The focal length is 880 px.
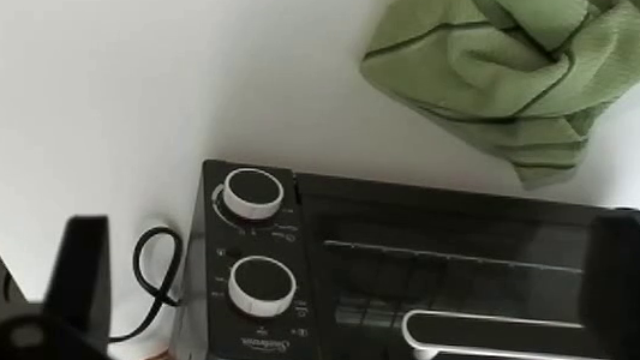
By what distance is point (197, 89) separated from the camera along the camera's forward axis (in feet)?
2.12

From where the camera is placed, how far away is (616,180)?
2.481ft

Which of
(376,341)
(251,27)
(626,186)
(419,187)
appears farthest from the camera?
(626,186)

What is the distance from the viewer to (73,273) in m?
0.13

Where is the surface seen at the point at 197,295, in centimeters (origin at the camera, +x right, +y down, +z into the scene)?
(-8.4, 7.9, 59.4)

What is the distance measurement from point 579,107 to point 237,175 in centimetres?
23.9

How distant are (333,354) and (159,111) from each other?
22.7 cm

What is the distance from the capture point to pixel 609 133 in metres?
0.73

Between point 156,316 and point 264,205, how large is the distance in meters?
0.19

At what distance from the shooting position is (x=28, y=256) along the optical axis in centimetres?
71.0

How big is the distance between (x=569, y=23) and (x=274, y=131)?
218 mm

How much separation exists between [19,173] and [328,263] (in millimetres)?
252

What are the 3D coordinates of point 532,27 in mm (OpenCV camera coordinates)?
(137, -101, 606)

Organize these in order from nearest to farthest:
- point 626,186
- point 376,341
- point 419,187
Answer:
1. point 376,341
2. point 419,187
3. point 626,186

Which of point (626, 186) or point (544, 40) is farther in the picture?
point (626, 186)

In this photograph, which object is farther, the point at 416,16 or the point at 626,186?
the point at 626,186

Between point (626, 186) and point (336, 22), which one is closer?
point (336, 22)

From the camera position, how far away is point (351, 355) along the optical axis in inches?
21.82

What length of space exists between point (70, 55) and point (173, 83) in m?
0.08

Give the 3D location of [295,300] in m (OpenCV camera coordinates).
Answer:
(-0.017, 0.078, 0.575)

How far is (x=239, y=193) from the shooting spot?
0.62 meters

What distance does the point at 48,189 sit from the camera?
67.6cm

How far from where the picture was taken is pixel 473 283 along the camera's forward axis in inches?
25.03
